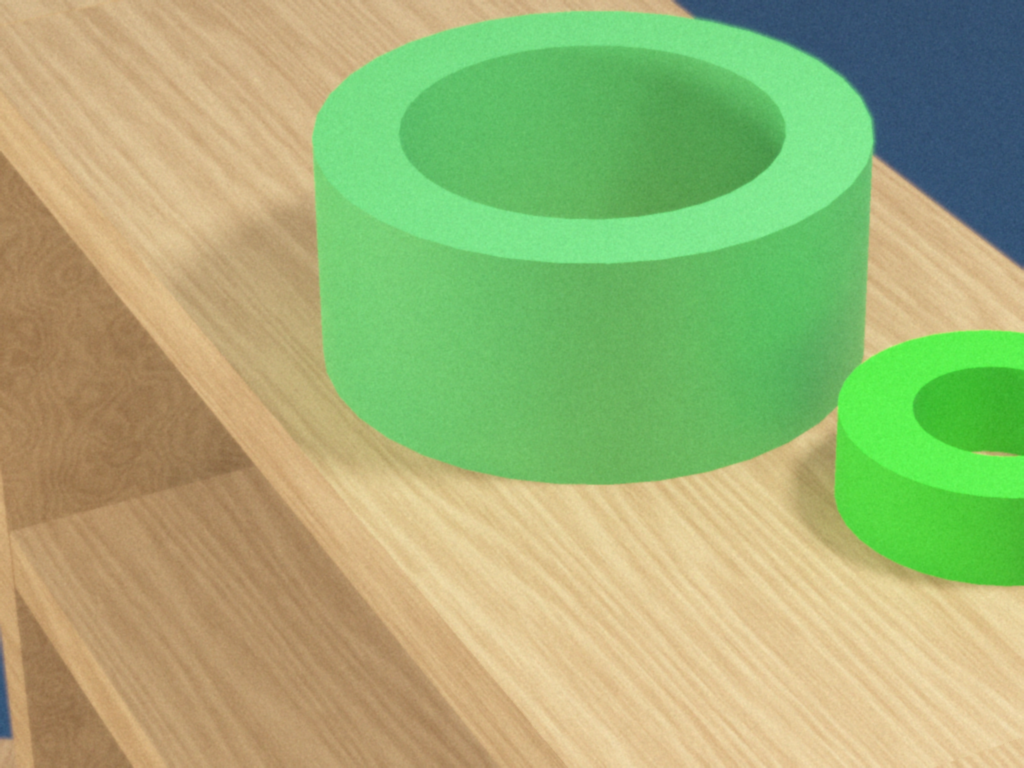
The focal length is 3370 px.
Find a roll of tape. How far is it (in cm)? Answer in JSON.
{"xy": [593, 301], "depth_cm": 61.8}
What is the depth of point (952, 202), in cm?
290.4
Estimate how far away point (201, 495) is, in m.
0.903
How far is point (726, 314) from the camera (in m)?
0.625
